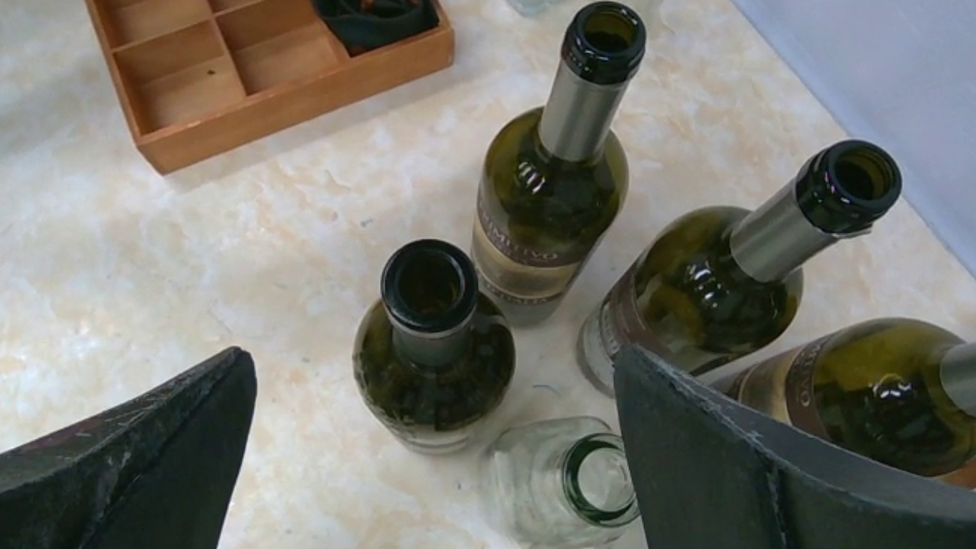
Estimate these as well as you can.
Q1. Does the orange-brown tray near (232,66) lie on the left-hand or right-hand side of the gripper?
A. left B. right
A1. A

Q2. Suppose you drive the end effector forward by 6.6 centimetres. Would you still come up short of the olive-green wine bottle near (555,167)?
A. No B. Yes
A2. B

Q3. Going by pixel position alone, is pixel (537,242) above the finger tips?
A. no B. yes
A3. B

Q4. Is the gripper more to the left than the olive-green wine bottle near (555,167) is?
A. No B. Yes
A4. B

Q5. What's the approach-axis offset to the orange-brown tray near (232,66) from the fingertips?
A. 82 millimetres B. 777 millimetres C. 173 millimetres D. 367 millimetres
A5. D

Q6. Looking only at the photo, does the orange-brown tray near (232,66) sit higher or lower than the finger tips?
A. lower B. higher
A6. B

